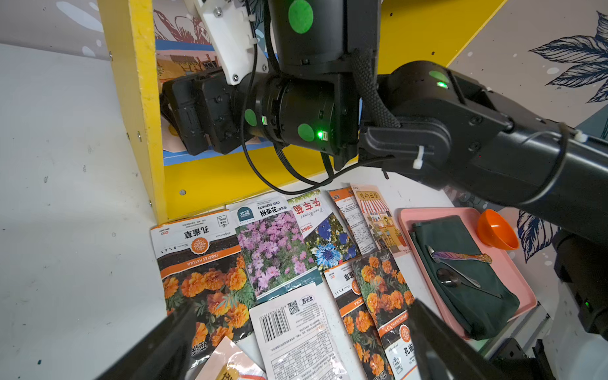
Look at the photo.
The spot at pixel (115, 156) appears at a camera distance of 346 mm.
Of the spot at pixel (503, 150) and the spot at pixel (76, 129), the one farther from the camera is the spot at pixel (76, 129).
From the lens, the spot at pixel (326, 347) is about 334 mm away.
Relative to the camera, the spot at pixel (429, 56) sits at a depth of 441 mm.
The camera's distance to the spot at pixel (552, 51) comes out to 550 mm.
